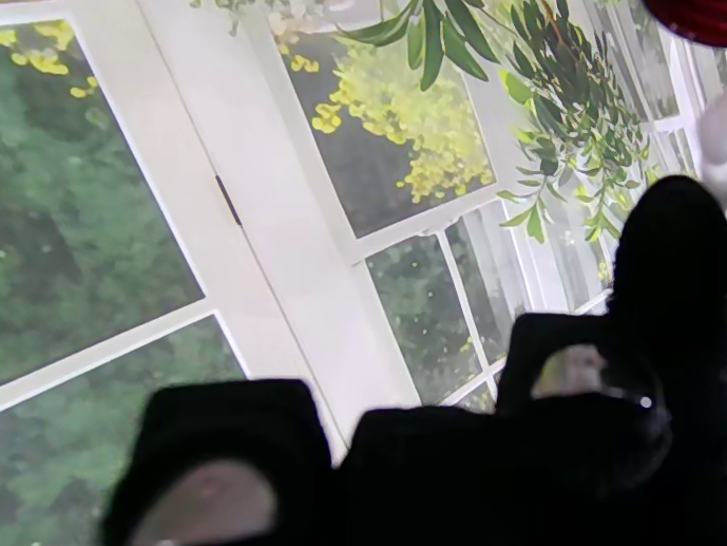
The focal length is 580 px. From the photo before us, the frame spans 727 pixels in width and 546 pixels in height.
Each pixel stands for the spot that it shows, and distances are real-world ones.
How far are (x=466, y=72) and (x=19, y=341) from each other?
445 millimetres

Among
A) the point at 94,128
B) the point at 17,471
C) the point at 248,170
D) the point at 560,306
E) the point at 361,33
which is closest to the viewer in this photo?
the point at 17,471

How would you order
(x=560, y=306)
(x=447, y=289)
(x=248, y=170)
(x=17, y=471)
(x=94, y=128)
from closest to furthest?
1. (x=17, y=471)
2. (x=94, y=128)
3. (x=248, y=170)
4. (x=447, y=289)
5. (x=560, y=306)

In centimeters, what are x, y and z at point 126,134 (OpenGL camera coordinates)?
(-15.2, 9.1, -43.4)

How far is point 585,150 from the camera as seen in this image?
2.367 ft

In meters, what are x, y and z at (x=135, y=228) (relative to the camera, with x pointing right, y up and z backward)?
(-0.147, 0.029, -0.433)

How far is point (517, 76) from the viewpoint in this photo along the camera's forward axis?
65.0 cm

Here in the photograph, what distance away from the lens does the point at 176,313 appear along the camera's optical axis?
0.442 m

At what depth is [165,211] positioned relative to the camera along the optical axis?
1.455 feet

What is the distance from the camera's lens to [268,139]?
483mm

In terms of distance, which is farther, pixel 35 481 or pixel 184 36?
pixel 184 36

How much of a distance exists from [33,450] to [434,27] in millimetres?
474

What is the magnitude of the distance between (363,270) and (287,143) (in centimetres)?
12.1

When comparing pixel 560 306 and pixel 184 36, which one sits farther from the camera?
pixel 560 306

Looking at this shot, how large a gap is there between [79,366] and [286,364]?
0.137 meters

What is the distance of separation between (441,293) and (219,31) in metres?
0.286

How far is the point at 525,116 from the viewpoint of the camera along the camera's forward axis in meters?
0.652

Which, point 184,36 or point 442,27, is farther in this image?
point 442,27

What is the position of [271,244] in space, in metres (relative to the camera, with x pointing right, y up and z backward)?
(-0.067, 0.022, -0.480)

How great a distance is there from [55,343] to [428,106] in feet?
1.191

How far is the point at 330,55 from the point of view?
20.20 inches

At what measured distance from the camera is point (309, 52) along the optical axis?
0.504m

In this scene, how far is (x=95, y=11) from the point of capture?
0.432 meters
